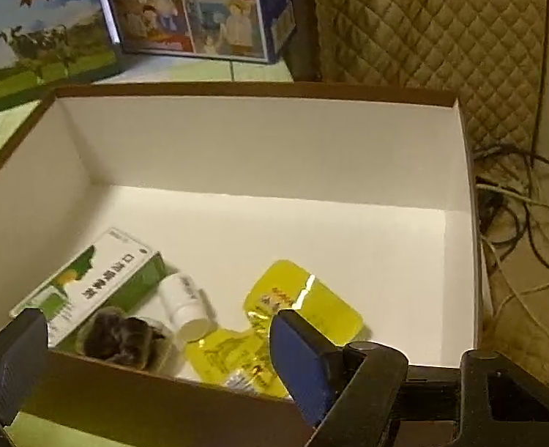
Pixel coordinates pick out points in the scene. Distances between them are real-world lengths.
Q1. What's the straight distance from the spot at pixel column 490, row 264 over to the spot at pixel column 99, row 319?
A1. 640 millimetres.

Q2. Give me the range from the camera to the spot at pixel column 257, row 226.
A2. 464 millimetres.

Q3. What's nearer the camera in this picture, the spot at pixel column 533, row 392 or the spot at pixel column 544, row 351?
A3. The spot at pixel column 533, row 392.

Q4. Are the camera and the spot at pixel column 490, row 264 separated by more than 1400 millimetres? Reply YES or NO.
A4. NO.

Q5. What's the distance to the spot at pixel column 99, row 319 from the camera position?
A5. 362 millimetres.

Q6. Please verify whether the lens is less than 700 millimetres from the spot at pixel column 263, row 357. Reply YES or NO.
A6. YES.

Q7. How far back from the lens is the spot at pixel column 20, row 196?
A7. 410 millimetres.

